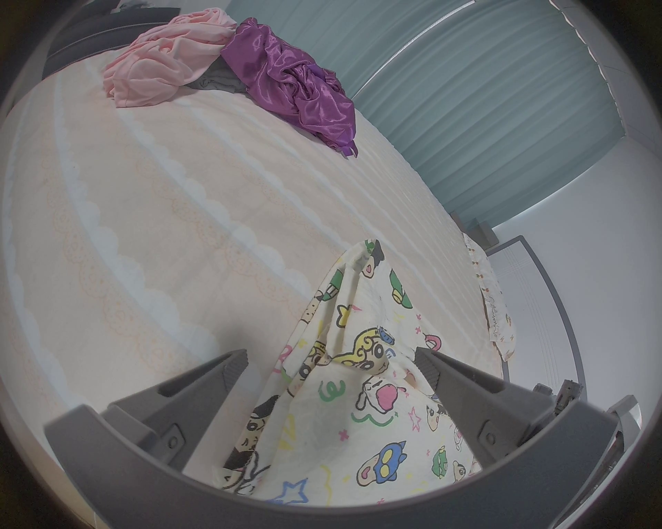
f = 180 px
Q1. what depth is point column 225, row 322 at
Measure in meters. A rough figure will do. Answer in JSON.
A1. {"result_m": 0.10}

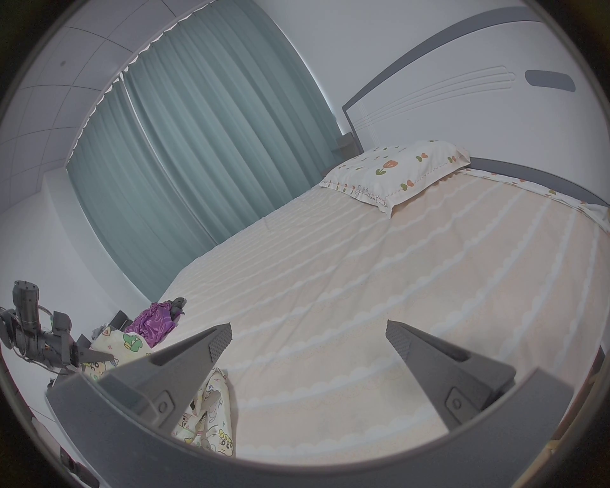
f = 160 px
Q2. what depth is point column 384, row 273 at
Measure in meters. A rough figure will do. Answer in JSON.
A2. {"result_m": 0.28}

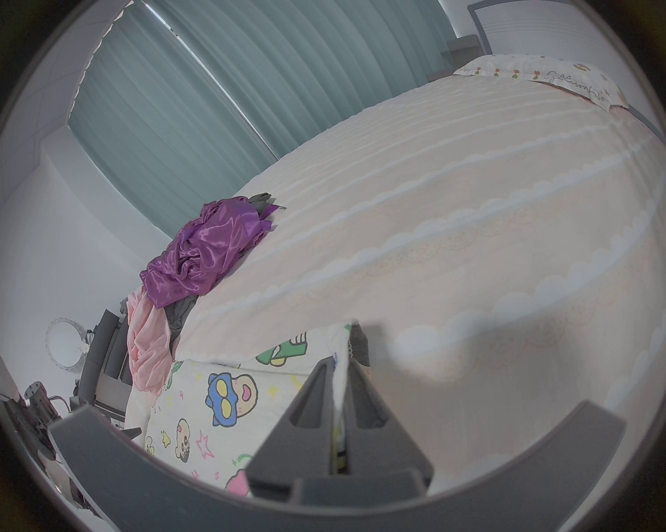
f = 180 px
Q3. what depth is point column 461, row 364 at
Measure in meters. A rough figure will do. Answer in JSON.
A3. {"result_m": 0.07}

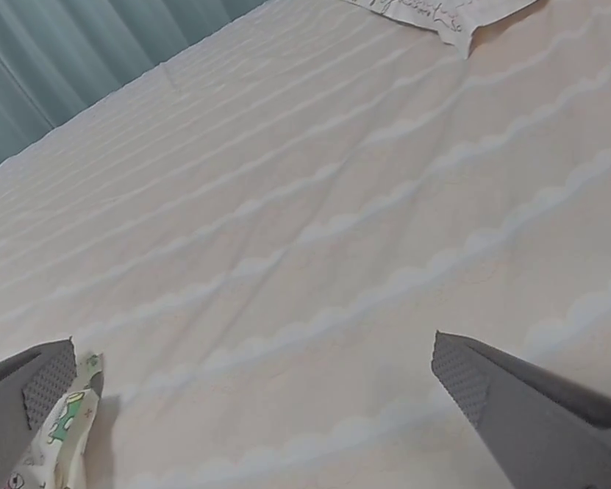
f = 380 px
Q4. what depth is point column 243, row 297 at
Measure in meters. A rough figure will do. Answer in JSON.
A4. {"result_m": 0.30}

